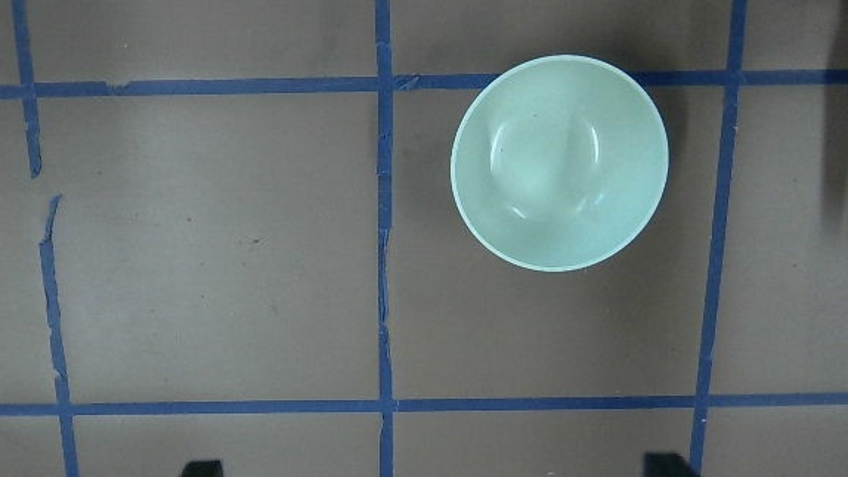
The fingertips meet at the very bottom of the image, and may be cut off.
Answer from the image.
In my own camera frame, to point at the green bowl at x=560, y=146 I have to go up.
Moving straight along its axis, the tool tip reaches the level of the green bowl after 0.320m.
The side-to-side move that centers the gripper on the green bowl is 0.110m right.
